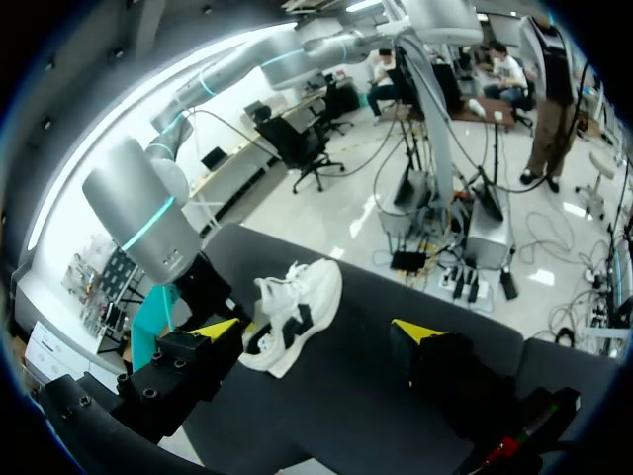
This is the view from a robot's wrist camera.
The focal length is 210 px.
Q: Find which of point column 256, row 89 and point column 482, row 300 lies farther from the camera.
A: Point column 256, row 89.
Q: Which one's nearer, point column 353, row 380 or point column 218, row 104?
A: Point column 353, row 380.
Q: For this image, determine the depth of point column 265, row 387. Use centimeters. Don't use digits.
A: Thirty-seven centimetres.
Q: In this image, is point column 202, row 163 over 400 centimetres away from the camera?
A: Nope.
